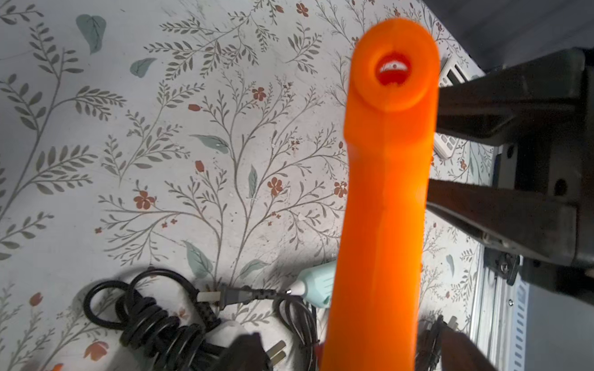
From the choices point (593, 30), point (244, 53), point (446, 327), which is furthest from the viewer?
point (593, 30)

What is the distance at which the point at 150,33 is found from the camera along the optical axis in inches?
10.97

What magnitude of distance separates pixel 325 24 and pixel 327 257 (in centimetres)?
26.2

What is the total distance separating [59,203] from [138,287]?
7.3 centimetres

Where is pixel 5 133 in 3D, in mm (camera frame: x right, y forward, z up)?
(-184, 229, 32)

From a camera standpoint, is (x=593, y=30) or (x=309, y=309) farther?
(x=593, y=30)

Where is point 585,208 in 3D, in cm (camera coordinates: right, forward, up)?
(10.9, 9.7, -0.8)

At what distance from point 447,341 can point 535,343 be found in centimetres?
50.1

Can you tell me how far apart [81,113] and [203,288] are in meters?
0.150

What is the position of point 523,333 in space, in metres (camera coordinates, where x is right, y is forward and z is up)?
(0.344, 0.410, -0.212)

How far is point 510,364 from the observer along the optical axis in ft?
1.266

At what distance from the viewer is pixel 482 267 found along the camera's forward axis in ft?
1.309

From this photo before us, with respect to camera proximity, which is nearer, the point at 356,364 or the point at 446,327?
the point at 356,364

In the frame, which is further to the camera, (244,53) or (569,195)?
(244,53)

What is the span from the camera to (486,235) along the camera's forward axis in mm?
124

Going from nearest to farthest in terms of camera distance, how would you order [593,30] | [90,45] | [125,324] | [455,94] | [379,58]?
[379,58]
[455,94]
[125,324]
[90,45]
[593,30]

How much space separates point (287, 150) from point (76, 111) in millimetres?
162

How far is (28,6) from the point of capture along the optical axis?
248mm

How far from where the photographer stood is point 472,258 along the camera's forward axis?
39.4 cm

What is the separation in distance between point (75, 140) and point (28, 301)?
0.329ft

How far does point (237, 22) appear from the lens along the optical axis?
31.6 centimetres

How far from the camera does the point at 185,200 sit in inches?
10.35

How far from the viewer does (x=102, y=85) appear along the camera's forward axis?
0.256m
